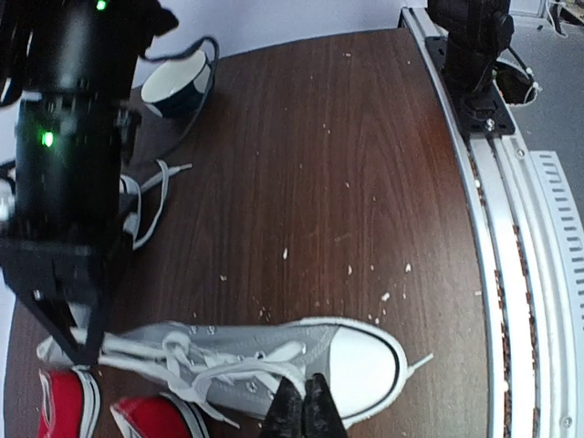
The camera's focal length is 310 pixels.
What's the z-distance of point <514, 352> from the camera?
Answer: About 0.207 m.
Can you tell how far point <219, 248> is from the camera?
Answer: Approximately 0.317 m.
What's the distance to point <445, 332> from the camera position?
Answer: 0.232 m or so.
Of point <443, 159> and point <278, 335>, which one is farther from the camera?
Answer: The more distant is point <443, 159>.
How far is it from point <445, 332> over to point <443, 159>?
Answer: About 0.177 m.
